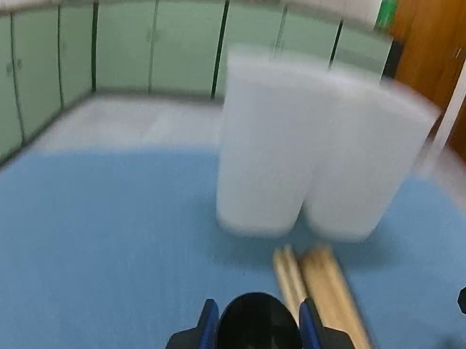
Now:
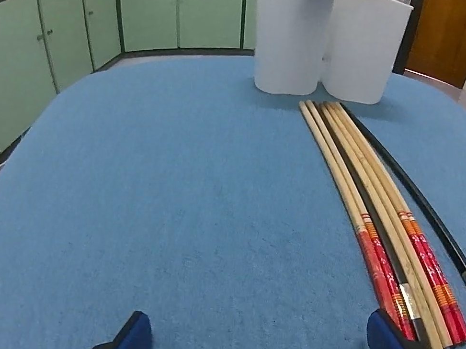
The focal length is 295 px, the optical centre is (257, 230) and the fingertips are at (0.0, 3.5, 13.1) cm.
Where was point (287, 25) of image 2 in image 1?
[263, 144]
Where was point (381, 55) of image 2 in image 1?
[384, 183]
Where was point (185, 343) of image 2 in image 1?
out of view
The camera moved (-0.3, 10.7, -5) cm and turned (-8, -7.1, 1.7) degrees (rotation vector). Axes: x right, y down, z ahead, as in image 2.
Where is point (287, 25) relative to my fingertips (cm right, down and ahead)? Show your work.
Match in image 1: (263, 144)
Lens distortion: too large to triangulate
Depth ≈ 21.1 cm
Right of the camera ≈ 2.6 cm
Down from the camera ≈ -18.0 cm
Offset = (right, down, depth) - fingertips = (2.6, -18.0, 21.1) - (0.0, 3.5, 13.1) = (2.6, -21.5, 8.0) cm
If I closed now, would that point be between the fingertips? no
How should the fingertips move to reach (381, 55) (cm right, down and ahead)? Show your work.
Match in image 1: (384, 183)
Lens distortion: too large to triangulate
Depth ≈ 23.3 cm
Right of the camera ≈ 12.2 cm
Down from the camera ≈ -17.2 cm
Offset = (right, down, depth) - fingertips = (12.2, -17.2, 23.3) - (0.0, 3.5, 13.1) = (12.2, -20.7, 10.2) cm
If I closed now, would that point be between the fingertips? no
